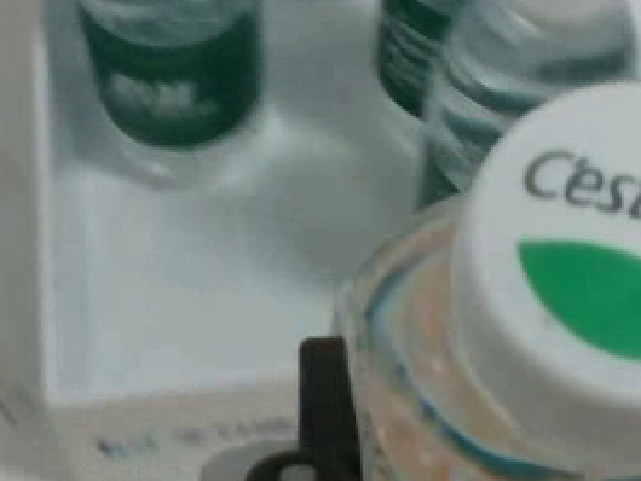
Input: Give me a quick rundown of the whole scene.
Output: A white box-like container holds several clear bottles with green labels near the top of the view. A bottle with a white cap and a green leaf-shaped mark is close to the camera on the right. A dark, finger-like part sticks up at the bottom edge, and the image is fairly blurry.
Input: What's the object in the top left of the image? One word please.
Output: Bottle
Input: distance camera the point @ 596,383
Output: 0.137 metres.
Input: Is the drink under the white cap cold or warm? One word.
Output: Unknown
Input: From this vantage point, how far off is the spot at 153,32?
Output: 0.437 metres.
